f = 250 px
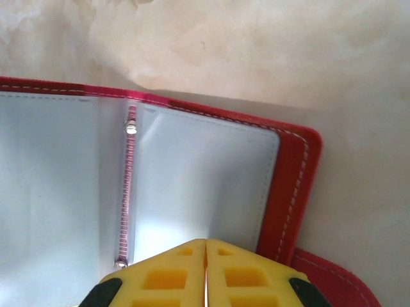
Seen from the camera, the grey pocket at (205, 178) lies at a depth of 95 mm.
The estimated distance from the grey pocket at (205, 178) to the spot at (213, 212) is 13 mm.
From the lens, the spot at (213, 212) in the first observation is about 96 mm away.
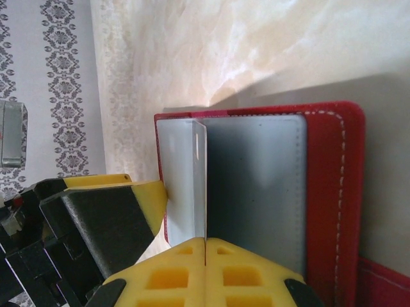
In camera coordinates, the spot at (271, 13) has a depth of 89 mm.
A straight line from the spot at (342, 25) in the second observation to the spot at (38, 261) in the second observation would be 175 mm long.
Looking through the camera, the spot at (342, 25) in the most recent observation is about 67 mm away.
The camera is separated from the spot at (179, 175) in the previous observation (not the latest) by 100 mm.
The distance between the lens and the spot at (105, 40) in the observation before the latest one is 118 mm.
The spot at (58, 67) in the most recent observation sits 594 mm from the camera.
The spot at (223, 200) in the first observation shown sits 93 mm from the camera.
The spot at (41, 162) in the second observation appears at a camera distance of 577 mm.
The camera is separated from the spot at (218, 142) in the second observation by 112 mm.
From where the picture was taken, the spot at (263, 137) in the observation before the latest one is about 84 mm away.
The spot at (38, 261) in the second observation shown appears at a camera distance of 138 mm.
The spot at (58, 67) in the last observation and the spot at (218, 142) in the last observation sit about 631 mm from each other.
